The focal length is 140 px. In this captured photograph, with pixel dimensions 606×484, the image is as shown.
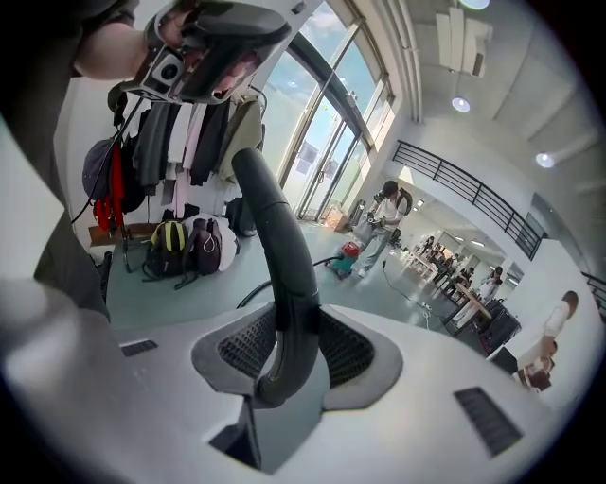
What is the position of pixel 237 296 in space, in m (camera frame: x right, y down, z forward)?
(-0.524, 0.486, 1.058)

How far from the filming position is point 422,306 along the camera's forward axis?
217.1cm

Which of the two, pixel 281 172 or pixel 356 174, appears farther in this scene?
pixel 356 174

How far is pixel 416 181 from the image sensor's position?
3.68 meters

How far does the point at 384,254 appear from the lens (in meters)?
4.18

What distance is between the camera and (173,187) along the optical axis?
32.72 inches

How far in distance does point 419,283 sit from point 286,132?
16.040 feet

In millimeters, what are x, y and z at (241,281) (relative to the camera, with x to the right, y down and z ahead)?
(-539, 402, 1208)

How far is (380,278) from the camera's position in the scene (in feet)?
8.24

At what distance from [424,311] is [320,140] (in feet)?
12.42

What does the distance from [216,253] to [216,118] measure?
0.98 m

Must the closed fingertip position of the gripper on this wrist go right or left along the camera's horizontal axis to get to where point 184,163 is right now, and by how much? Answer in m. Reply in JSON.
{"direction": "left", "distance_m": 0.741}

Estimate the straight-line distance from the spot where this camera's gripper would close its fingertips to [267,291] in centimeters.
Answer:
125.0

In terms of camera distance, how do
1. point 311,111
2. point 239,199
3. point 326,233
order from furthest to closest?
point 326,233 > point 311,111 > point 239,199

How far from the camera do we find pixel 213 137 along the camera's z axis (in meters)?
0.73

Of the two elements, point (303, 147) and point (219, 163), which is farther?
point (303, 147)

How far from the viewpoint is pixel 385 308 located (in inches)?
68.05

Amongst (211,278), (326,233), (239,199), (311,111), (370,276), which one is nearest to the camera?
(211,278)

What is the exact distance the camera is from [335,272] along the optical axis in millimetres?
2037

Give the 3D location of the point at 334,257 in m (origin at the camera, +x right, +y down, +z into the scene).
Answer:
(0.434, 0.268, 1.815)

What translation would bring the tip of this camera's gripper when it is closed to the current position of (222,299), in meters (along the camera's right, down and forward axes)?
(-0.609, 0.431, 0.867)

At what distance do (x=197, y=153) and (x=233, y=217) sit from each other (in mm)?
830

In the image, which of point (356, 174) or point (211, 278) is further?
point (356, 174)

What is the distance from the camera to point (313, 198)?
3187mm

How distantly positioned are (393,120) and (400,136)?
1.16 m

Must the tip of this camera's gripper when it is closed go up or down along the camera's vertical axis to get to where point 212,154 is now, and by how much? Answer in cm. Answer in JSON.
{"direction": "up", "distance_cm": 61.6}

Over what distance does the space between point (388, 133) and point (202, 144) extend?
470.6cm
